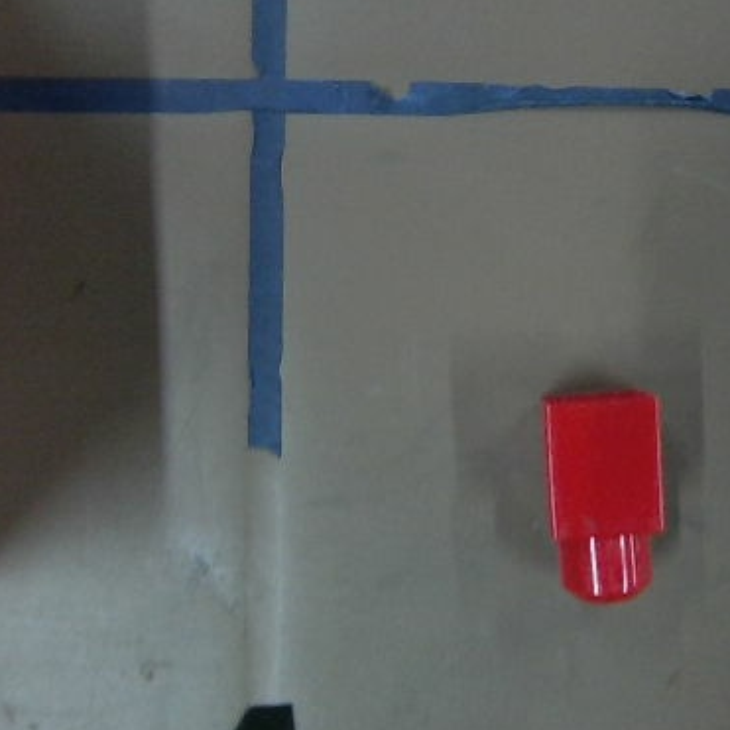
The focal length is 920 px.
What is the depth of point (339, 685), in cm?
27.9
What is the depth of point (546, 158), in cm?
27.0
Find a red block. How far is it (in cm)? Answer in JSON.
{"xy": [603, 439], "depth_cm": 24.3}
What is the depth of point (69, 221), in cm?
27.0
